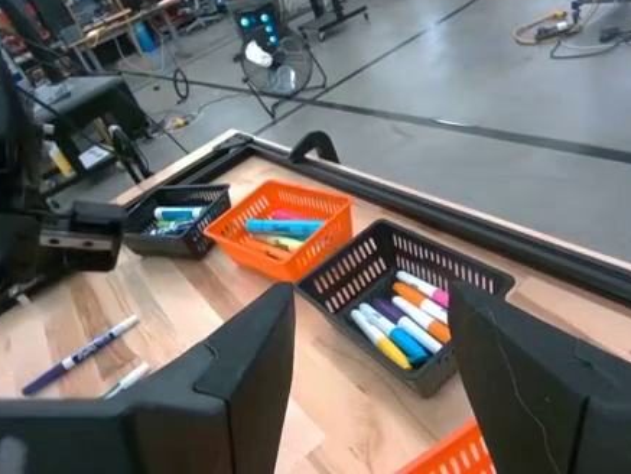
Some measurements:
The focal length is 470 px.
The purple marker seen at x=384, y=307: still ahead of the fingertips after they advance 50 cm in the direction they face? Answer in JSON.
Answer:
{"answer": false}
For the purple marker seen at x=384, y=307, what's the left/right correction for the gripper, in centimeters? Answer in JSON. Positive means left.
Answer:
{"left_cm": -4.1}
